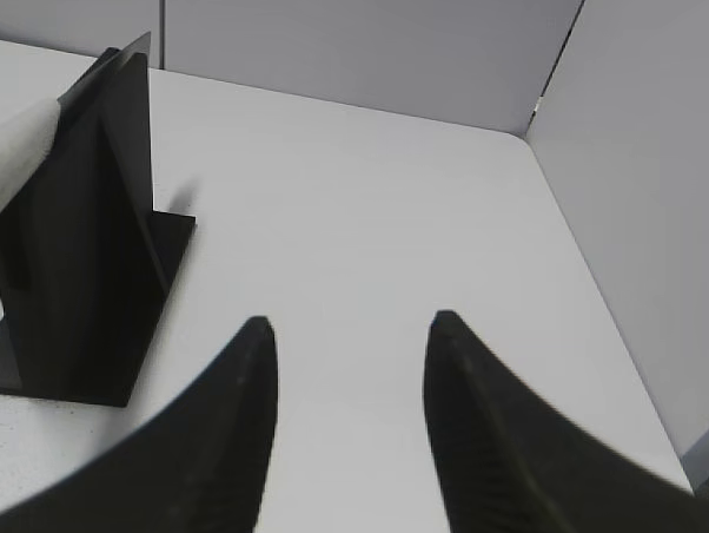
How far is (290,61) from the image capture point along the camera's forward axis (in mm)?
593

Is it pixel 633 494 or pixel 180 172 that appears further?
pixel 180 172

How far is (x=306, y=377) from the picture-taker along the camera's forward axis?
328 mm

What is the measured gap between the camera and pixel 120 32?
584 millimetres

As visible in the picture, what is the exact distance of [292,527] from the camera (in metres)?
0.267

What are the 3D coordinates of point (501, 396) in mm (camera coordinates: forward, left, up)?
(85, -21, -19)

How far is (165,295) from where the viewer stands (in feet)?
1.154

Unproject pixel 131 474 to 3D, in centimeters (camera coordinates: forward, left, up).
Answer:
(6.8, 2.5, -2.4)

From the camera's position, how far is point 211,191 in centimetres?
44.3

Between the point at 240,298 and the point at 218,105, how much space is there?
259mm

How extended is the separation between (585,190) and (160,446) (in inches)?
18.92

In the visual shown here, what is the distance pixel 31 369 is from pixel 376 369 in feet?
0.581

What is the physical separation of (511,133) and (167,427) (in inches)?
24.23

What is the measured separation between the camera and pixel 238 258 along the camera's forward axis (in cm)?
39.1

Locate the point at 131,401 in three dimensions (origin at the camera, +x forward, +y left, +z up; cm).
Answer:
(29.9, 11.3, -6.8)

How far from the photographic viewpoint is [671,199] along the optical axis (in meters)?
0.386

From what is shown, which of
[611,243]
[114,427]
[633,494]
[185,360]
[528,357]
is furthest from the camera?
[611,243]

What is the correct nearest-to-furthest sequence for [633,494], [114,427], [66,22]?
[633,494] < [114,427] < [66,22]

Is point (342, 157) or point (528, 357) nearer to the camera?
point (528, 357)

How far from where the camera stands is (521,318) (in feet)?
1.308

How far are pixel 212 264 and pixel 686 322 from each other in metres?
0.299

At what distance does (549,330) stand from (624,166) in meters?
0.151

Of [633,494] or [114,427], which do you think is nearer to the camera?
[633,494]
